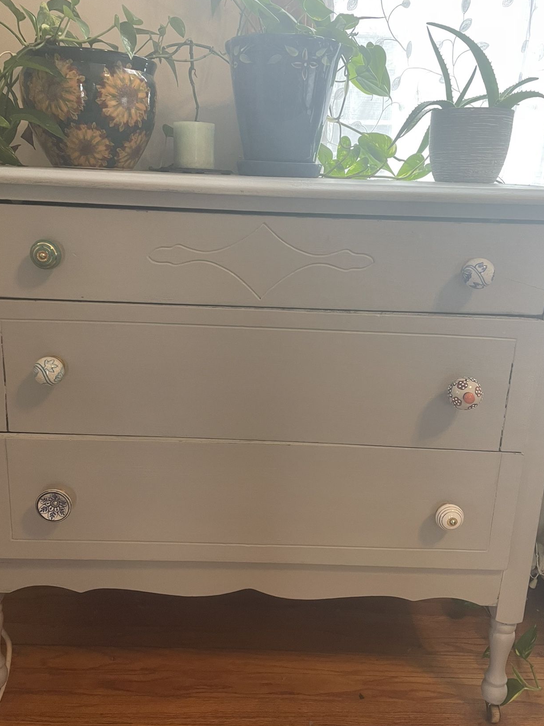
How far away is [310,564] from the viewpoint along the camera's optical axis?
85cm

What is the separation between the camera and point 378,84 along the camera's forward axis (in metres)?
0.96

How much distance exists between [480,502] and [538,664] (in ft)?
1.48

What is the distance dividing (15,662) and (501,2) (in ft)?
4.69

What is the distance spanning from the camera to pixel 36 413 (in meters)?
0.76

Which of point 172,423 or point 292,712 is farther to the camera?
point 292,712

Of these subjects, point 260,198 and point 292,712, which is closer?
point 260,198

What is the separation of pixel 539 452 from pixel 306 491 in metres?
0.33

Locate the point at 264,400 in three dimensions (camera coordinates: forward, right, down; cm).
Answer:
(76, -1, 5)

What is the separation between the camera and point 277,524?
2.67 ft

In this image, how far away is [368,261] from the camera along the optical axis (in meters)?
0.73

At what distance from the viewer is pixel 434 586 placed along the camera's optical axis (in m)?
0.85

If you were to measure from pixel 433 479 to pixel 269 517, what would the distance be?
0.23 m

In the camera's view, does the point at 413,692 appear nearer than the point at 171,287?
No

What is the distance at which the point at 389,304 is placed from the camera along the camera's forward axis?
740mm

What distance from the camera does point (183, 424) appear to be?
0.77 m

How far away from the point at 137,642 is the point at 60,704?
0.53ft

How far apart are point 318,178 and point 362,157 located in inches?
5.0

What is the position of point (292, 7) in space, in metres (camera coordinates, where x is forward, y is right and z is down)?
(1.01, 0.04, -0.63)

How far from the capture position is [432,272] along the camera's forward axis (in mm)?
733

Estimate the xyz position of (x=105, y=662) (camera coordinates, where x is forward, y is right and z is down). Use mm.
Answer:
(987, -286, 515)
